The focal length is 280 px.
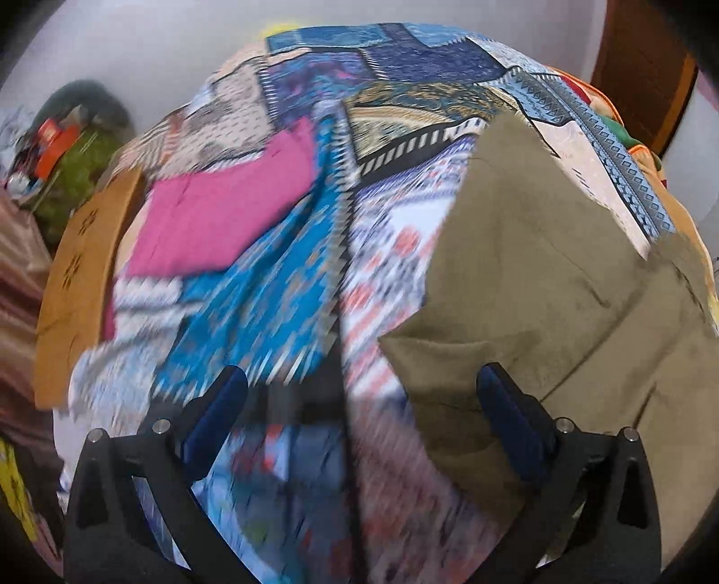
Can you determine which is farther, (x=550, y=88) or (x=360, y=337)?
(x=550, y=88)

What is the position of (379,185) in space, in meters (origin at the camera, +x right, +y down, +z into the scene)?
(0.014, -0.078, 0.197)

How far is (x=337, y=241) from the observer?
173 millimetres

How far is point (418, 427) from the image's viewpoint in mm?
94

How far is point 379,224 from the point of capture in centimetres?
15.6

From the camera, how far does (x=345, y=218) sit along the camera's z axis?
0.620ft

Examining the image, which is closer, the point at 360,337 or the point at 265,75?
the point at 360,337

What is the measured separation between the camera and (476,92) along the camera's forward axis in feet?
0.78

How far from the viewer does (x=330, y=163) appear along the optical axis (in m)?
0.23

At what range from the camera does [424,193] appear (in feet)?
0.50

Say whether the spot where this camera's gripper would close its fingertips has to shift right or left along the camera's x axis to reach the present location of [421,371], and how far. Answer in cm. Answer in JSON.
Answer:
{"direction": "right", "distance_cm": 2.4}

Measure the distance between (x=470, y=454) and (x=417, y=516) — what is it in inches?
1.25

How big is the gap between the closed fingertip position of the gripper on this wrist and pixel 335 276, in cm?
4.9

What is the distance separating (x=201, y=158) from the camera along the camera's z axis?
13.12 inches

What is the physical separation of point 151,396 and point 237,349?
110mm

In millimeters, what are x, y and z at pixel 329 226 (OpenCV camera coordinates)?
(-23, -44, 192)

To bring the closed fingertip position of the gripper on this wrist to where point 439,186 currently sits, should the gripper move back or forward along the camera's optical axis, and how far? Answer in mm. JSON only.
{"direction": "forward", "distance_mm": 23}

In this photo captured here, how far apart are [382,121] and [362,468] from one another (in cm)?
26.2

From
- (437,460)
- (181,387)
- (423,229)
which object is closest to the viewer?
(437,460)

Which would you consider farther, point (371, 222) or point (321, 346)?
point (371, 222)

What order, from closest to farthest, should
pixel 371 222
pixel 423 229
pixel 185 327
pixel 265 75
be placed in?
pixel 423 229 → pixel 371 222 → pixel 185 327 → pixel 265 75

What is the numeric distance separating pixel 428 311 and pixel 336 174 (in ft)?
0.55

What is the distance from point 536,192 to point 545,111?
11.29 inches

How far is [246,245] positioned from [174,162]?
27.7cm

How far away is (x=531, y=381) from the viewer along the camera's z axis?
0.297 feet

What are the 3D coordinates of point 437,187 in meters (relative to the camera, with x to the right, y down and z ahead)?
(0.046, -0.061, 0.154)

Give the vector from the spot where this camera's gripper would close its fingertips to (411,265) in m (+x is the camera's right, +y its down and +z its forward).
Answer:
(0.024, -0.046, 0.003)
